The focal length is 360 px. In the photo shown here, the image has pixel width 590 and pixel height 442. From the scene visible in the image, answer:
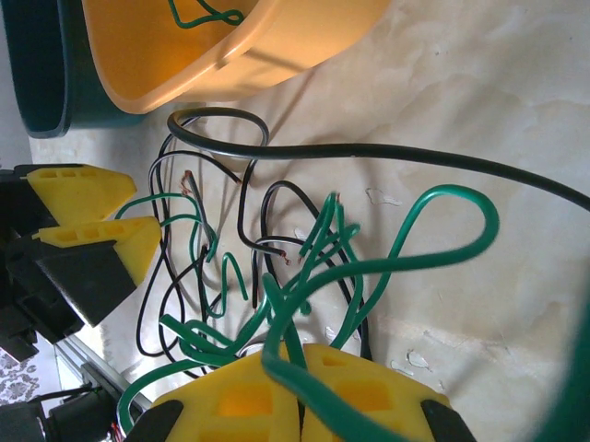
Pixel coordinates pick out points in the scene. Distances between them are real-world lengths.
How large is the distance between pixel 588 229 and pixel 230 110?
17.4cm

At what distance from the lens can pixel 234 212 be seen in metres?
0.231

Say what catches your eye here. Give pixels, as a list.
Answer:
- green cable [364,267]

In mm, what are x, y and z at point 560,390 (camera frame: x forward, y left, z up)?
(120, -89, -55)

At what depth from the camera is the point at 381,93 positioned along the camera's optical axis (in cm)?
15.0

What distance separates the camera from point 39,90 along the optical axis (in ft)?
1.078

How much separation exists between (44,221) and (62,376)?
608mm

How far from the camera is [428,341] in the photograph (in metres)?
0.151

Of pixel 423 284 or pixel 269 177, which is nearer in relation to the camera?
pixel 423 284

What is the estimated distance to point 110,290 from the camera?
20.6cm

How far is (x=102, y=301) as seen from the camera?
0.674 feet

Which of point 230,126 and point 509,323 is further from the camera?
point 230,126

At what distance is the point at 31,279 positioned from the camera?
17.9 centimetres

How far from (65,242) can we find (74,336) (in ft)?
1.625

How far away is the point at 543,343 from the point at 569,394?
0.018m

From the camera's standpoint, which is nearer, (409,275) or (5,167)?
(409,275)

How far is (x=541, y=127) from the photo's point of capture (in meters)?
0.113

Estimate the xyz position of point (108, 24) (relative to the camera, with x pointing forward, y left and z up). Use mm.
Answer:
(187, 98, 105)
